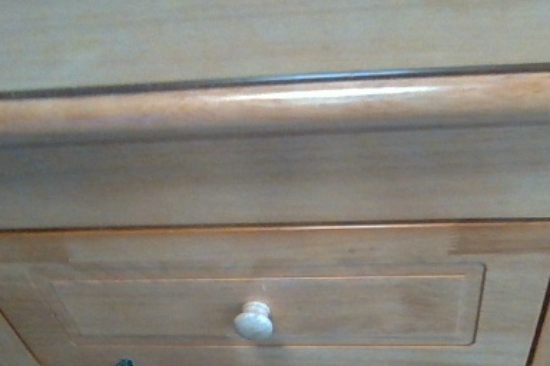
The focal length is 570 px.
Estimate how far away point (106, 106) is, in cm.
26.7
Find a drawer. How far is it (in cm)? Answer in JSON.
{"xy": [428, 296], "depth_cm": 35.6}
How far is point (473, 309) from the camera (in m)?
0.362
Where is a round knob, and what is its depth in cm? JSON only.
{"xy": [252, 325], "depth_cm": 36.0}
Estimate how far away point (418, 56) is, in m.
0.261
